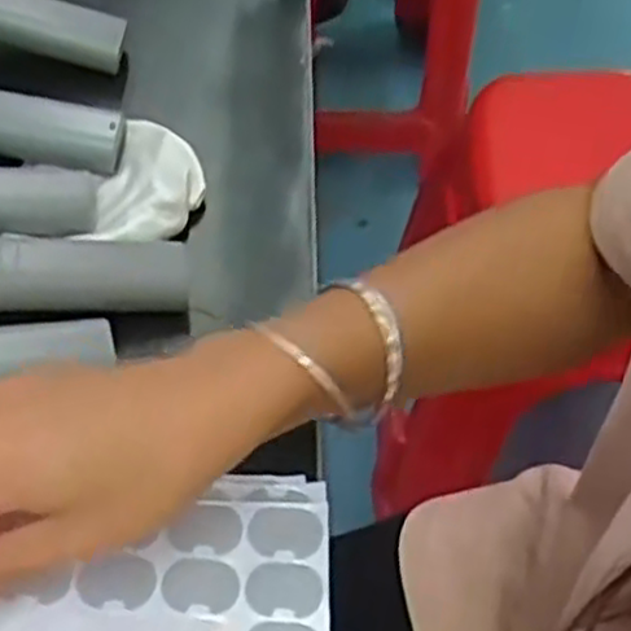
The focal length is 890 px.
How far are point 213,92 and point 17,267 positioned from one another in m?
0.184

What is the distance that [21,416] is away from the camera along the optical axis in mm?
288

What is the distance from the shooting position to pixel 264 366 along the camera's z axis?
0.318 meters

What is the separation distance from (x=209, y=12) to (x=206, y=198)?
161 millimetres

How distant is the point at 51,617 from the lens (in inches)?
13.21

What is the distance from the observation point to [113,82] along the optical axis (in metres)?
0.494

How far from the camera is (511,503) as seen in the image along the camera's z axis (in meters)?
0.514

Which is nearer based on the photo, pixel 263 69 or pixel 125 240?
pixel 125 240

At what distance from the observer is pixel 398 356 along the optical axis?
0.339 metres

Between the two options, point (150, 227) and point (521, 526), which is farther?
point (521, 526)

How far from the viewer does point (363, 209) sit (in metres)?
1.364

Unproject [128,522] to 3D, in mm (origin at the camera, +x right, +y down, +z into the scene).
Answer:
(-62, 68, 296)

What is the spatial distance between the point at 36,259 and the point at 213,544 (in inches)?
5.64

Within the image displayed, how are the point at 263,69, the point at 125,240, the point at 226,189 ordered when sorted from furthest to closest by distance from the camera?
the point at 263,69
the point at 226,189
the point at 125,240

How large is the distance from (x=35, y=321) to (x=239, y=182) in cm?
14.5

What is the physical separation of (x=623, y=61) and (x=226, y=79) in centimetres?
220.9

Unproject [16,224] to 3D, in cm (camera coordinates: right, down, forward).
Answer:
(-13.9, -4.2, 41.1)

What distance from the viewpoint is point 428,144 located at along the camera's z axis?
1.290m

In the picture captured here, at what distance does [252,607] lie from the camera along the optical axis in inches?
13.54

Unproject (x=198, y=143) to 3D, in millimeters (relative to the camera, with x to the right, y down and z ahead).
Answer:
(-65, -95, 490)

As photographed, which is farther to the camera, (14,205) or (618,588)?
(14,205)

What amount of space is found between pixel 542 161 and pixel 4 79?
23.73 inches

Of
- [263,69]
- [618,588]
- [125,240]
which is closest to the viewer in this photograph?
[618,588]
